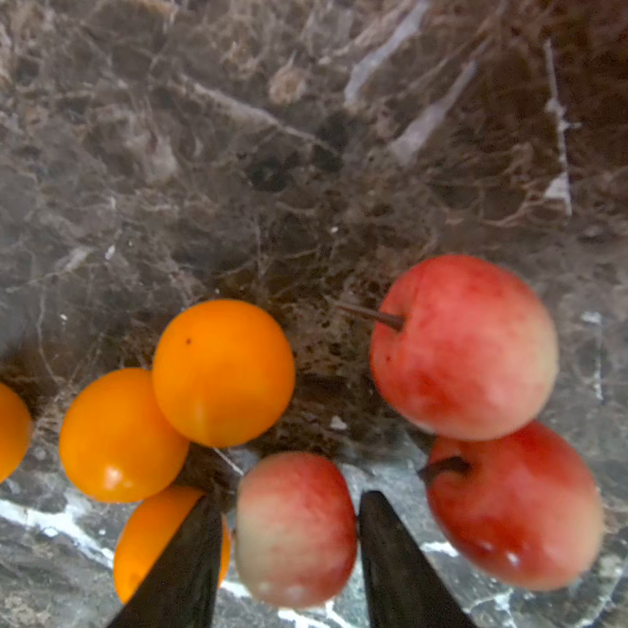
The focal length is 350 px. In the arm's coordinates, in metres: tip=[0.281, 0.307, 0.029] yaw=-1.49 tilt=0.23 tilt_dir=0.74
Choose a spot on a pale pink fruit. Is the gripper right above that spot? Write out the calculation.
Pale pink fruit: pixel (296, 529)
Where the gripper would land: (292, 513)
Error right in the picture ≈ 0.003 m
Error up in the picture ≈ 0.008 m (measured parallel to the ground, though from here the point appears below the landing spot)
Picture right, in the arm's axes = (cos(yaw), sin(yaw)) = (cos(-1.49), sin(-1.49)) = (0.081, -0.997)
Picture up, in the arm's axes = (-sin(yaw), cos(yaw)) = (0.997, 0.081)
Move = error right × picture right + error up × picture up = 0.003 × (0.081, -0.997) + 0.008 × (0.997, 0.081) = (0.008, -0.002) m
Target = tip + move = (0.281, 0.307) + (0.008, -0.002) = (0.289, 0.305) m
Length of the move = √(0.008² + (-0.002)²) = 0.008 m
Lined up (within 0.02 m)? 0.008 < 0.02, so yes
